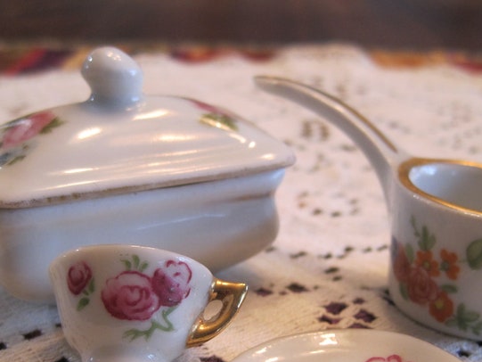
**Question:** How far from the camera would you say the miniature porcelain teacup located at column 137, row 310 is, in centimetres?
**Answer:** ~16.7 cm.

